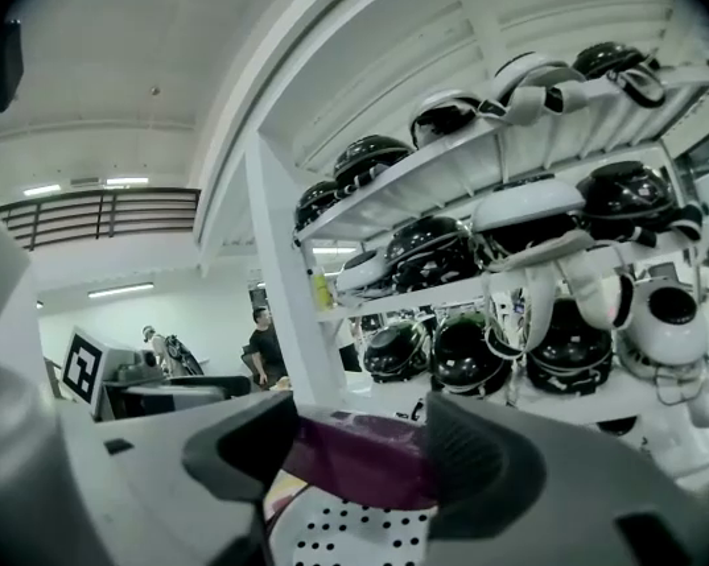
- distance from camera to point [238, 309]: 3.97m.
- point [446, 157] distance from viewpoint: 0.53m.
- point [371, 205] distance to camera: 0.81m.
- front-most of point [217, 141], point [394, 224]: Point [394, 224].
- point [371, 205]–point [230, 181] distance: 1.33m.
